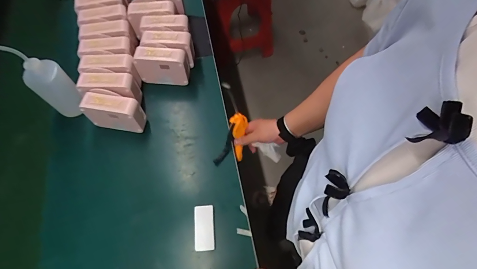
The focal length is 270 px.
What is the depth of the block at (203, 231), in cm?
58.4
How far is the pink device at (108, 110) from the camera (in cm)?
65.1
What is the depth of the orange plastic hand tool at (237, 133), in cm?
65.4
